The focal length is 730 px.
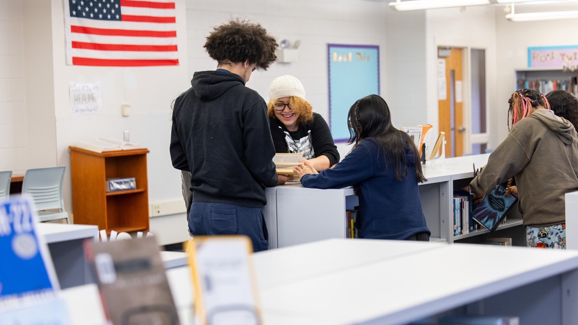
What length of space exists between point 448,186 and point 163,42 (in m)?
4.07

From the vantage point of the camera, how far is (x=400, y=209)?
331 cm

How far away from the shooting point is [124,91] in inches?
277

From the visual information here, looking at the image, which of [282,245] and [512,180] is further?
[512,180]

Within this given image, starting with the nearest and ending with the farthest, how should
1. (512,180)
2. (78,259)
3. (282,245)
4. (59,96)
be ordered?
(78,259), (282,245), (512,180), (59,96)

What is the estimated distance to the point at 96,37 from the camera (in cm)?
675

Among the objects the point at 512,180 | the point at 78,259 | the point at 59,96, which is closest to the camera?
the point at 78,259

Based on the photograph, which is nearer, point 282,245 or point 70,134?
point 282,245

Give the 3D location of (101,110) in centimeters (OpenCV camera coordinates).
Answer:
(-177, -49, 682)

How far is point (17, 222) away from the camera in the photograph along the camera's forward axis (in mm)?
1319

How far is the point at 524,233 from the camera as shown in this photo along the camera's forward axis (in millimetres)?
5172

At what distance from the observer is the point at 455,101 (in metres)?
11.3

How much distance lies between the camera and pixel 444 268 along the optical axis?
1.79m

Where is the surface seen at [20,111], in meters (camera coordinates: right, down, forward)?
(-2.47, -0.47, 6.68)

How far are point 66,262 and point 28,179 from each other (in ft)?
11.3

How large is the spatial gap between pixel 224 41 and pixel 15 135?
4.15m

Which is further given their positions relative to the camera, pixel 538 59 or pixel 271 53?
pixel 538 59

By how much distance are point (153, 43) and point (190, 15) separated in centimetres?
72

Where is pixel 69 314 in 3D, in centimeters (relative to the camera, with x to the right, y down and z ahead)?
(-41, 28, 135)

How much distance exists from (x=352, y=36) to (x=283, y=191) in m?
6.71

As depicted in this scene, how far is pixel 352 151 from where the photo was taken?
3.35 metres

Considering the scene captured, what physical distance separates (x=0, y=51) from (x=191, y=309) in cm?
587

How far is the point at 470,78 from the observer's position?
11.4 meters
